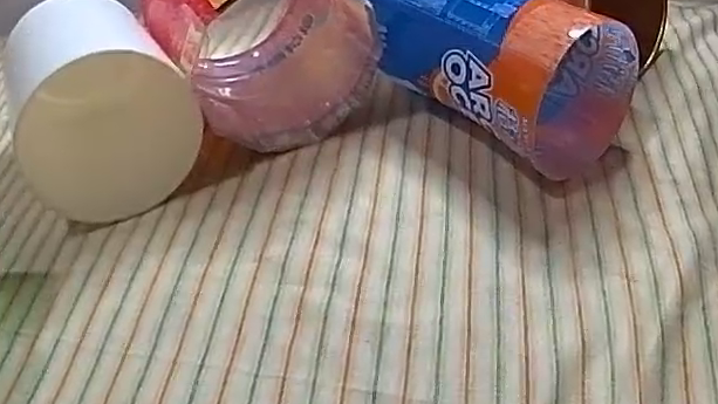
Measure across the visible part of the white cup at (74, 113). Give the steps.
Physical size ≈ 6.6 cm
Opposite edges: (12, 140), (178, 69)
Apparent size = √((178 − 12)² + (140 − 69)²) = 181 px
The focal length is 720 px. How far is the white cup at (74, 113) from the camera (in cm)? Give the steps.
Distance = focal length × physical size / apparent size = 720 × 6.6 / 181 = 26.3 cm
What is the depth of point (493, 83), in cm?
24.2
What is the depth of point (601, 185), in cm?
25.3
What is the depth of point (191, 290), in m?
0.254
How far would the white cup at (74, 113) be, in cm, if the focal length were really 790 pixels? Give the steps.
Distance = focal length × physical size / apparent size = 790 × 6.6 / 181 = 28.8 cm
